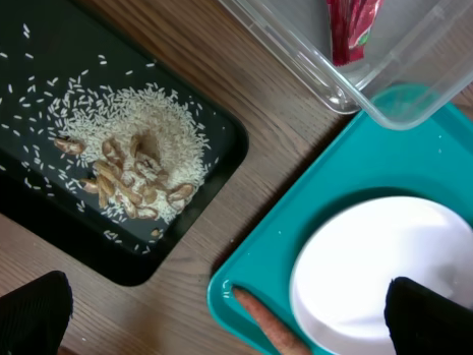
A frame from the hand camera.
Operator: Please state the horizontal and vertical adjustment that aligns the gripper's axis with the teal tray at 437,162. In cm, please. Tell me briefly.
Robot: Shift 19.6 cm to the right and 5.5 cm down.
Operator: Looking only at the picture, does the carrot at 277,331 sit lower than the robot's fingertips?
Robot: Yes.
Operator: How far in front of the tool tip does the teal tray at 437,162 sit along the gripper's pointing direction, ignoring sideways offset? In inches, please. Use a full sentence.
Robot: The approach depth from the fingertips to the teal tray at 437,162 is about 8.3 in.
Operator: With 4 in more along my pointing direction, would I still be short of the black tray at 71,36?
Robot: yes
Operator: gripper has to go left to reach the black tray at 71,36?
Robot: yes
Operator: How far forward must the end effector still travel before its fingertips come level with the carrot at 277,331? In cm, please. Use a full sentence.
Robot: The carrot at 277,331 lies ahead of the gripper tips, along the gripper axis, by 16.2 cm.
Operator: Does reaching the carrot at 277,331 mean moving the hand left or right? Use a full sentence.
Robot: The lateral correction needed for the carrot at 277,331 is to the right.
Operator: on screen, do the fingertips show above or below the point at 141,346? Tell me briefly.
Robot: In the photo, the fingertips are above the point at 141,346.
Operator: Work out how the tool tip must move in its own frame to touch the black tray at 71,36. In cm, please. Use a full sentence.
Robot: Shift 13.3 cm to the left, 5.4 cm up and 22.9 cm forward.
